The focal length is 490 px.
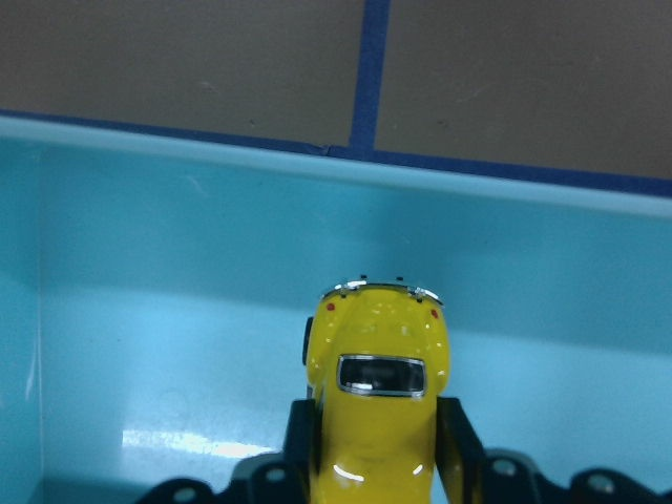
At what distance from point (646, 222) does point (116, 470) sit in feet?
0.867

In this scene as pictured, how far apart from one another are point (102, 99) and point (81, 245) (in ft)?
0.206

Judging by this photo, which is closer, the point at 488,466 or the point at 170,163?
the point at 488,466

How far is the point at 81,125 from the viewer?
203mm

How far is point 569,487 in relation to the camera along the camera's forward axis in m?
0.103

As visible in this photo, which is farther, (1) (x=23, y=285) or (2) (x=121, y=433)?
(2) (x=121, y=433)

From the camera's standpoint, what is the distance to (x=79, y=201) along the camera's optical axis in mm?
208

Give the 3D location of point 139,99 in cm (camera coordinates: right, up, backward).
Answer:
(-8.2, 6.3, -20.1)

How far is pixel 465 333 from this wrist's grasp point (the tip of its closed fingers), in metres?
0.072

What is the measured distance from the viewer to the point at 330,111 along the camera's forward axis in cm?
20.0

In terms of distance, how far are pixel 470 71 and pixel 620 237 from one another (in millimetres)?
92

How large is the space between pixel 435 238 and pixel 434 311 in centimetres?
5.5

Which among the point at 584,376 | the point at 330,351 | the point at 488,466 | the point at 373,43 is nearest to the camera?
the point at 488,466

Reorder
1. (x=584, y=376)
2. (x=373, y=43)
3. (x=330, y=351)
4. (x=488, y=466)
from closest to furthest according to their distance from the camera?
(x=488, y=466) < (x=330, y=351) < (x=373, y=43) < (x=584, y=376)

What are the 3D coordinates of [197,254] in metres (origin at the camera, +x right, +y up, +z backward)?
(-0.060, -0.001, -0.211)

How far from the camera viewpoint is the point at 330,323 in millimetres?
149

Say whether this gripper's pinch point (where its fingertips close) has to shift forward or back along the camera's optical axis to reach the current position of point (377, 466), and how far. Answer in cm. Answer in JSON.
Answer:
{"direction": "back", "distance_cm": 2.9}

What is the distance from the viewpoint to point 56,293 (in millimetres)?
217

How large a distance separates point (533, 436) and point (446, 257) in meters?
0.095

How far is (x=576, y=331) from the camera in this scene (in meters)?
0.211

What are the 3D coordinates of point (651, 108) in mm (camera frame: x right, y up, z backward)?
(126, 58, -196)

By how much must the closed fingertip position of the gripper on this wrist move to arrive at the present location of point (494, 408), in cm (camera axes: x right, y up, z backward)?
(5.9, -1.4, -6.1)

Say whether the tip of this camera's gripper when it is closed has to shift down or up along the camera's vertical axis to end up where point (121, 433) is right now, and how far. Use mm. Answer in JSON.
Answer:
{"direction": "down", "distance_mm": 28}

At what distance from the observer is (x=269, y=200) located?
0.204 meters

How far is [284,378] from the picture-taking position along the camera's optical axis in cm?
22.2

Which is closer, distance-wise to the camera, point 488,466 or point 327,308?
point 488,466

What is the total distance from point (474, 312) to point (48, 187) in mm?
189
